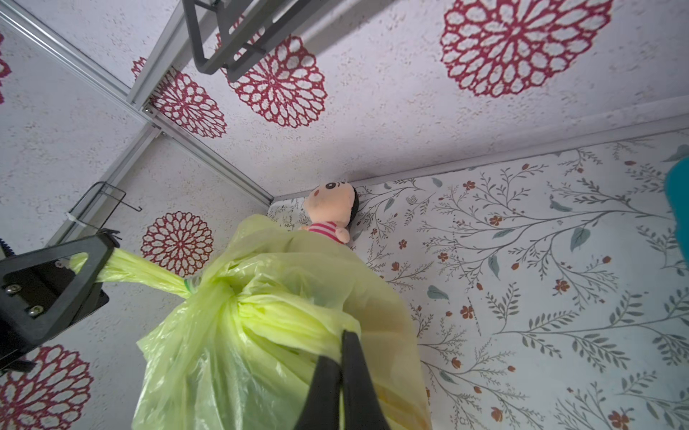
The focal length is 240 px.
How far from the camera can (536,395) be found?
0.252 meters

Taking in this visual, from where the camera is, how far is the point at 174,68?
0.489 meters

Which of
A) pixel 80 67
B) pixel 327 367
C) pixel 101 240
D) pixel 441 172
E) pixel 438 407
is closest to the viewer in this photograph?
pixel 327 367

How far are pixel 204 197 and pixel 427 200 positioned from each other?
634 millimetres

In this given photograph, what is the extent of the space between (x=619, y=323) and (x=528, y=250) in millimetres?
100

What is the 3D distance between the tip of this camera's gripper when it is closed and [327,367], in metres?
0.023

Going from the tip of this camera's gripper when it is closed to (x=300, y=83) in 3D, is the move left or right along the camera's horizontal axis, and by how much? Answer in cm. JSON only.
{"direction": "left", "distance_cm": 7.5}

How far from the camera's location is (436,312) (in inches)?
13.68

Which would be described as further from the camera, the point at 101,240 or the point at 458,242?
the point at 458,242

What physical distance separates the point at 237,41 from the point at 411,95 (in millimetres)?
269

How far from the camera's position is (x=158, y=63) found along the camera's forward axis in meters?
0.445

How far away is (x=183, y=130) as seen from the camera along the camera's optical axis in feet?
2.171

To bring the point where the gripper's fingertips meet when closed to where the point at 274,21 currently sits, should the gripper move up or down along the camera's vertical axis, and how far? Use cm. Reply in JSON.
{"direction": "up", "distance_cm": 24.7}

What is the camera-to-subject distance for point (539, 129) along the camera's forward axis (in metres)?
0.384

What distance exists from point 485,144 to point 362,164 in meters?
0.254

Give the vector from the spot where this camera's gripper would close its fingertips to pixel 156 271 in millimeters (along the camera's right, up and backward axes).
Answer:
(-164, 0, -117)

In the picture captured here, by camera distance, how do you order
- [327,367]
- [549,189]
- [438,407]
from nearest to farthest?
[327,367]
[438,407]
[549,189]

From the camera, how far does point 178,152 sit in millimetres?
675

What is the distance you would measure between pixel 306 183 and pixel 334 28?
1.390 feet

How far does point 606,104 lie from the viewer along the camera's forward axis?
33.1cm

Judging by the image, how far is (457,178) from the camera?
43.3cm

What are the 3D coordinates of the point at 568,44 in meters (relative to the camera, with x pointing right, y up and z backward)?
(0.273, 0.186, -0.290)

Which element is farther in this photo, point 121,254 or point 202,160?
point 202,160

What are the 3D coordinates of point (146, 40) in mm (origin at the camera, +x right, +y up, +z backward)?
(-361, 295, -446)

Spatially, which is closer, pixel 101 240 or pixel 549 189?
pixel 101 240

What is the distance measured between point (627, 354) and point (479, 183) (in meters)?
0.247

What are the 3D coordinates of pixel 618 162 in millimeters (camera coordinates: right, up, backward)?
(351, 57, -305)
